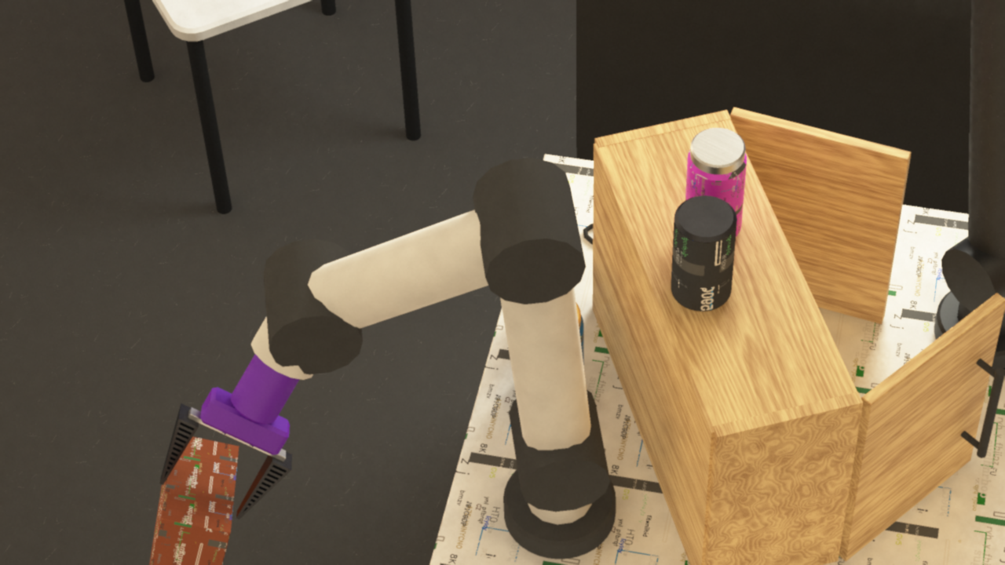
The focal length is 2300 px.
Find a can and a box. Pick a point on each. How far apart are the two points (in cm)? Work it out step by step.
Can: pixel (703, 253), depth: about 240.9 cm
Box: pixel (196, 506), depth: about 251.4 cm
Difference in the image plane: about 61.0 cm
Depth difference = 251.4 - 240.9 = 10.5 cm
Total distance = sqrt(difference in the image plane^2 + depth difference^2) = sqrt(61.0^2 + 10.5^2) = 61.9 cm
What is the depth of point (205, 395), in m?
3.888
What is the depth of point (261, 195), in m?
4.177
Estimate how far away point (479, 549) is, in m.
2.659
